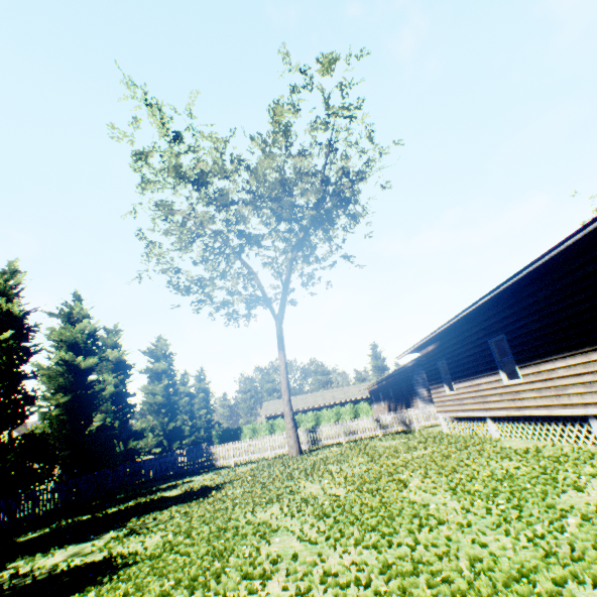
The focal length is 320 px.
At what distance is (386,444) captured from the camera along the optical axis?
17.1 metres

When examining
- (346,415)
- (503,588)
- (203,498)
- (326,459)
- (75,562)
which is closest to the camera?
(503,588)

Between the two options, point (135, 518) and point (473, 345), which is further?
point (473, 345)

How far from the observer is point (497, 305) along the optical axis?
10795 mm

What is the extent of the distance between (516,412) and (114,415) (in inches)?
1047

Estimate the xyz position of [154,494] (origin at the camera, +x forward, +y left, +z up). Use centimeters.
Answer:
(1416, 636, -870)

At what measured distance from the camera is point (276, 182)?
65.4ft

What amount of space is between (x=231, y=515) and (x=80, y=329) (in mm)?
18177

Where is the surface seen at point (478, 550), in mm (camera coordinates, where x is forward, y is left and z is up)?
(4247, -2411, -3371)

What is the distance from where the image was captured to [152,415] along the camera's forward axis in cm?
3382

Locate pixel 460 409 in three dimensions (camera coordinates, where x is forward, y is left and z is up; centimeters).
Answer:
(1471, -745, -513)

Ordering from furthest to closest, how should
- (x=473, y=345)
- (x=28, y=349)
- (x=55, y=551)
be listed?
(x=28, y=349) > (x=473, y=345) > (x=55, y=551)

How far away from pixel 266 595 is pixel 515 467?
661 centimetres

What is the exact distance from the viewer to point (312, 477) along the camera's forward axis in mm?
11260

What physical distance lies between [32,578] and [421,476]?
8.91m

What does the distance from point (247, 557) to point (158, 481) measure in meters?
17.6

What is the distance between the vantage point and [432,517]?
5640mm

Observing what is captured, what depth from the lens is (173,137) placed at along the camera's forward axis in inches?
659

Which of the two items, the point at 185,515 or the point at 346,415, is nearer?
the point at 185,515

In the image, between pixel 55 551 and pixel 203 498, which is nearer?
pixel 55 551

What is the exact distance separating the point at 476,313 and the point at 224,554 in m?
10.4

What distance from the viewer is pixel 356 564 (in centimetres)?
441

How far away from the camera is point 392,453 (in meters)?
13.3
